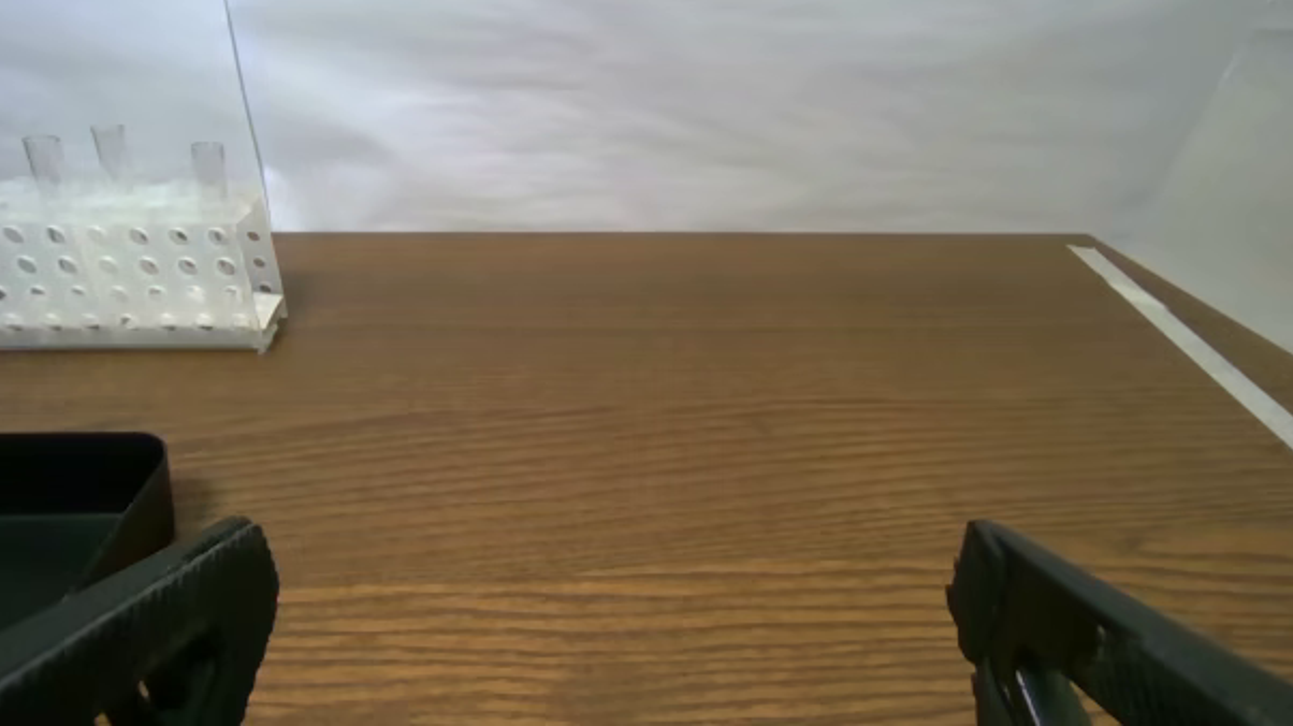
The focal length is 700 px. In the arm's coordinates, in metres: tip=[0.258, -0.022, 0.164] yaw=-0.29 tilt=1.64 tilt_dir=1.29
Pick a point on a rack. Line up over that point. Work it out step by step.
Rack: pixel (104, 271)
Going straight down, the gripper lands: below the picture
Error right in the picture ≈ -0.317 m
Error up in the picture ≈ 0.286 m
Picture right, in the arm's axes = (cos(yaw), sin(yaw)) = (cos(-0.29), sin(-0.29)) = (0.958, -0.286)
Picture up, in the arm's axes = (-sin(yaw), cos(yaw)) = (0.286, 0.958)
Move = error right × picture right + error up × picture up = -0.317 × (0.958, -0.286) + 0.286 × (0.286, 0.958) = (-0.222, 0.365) m
Target = tip + move = (0.258, -0.022) + (-0.222, 0.365) = (0.036, 0.343) m
Distance to move = √((-0.222)² + 0.365²) = 0.427 m
Lined up already (within 0.02 m)? 0.427 ≥ 0.02, so no
